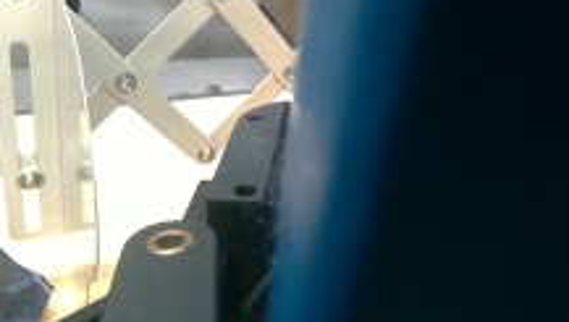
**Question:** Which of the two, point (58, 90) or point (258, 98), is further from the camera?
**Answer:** Point (258, 98).

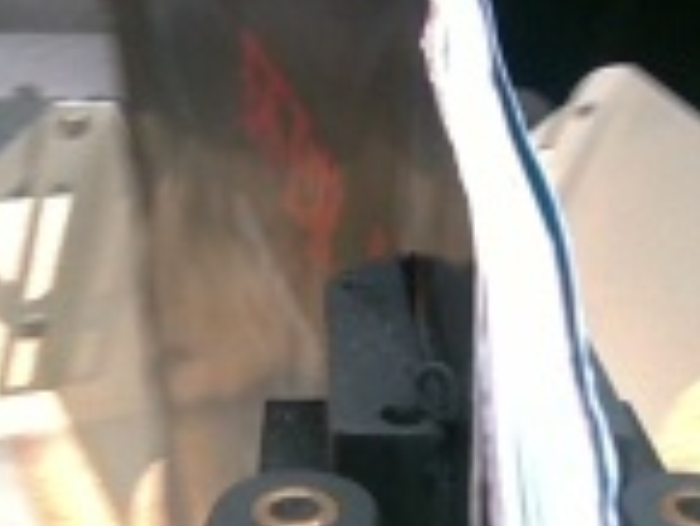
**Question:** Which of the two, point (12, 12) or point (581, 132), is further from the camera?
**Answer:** Point (12, 12).

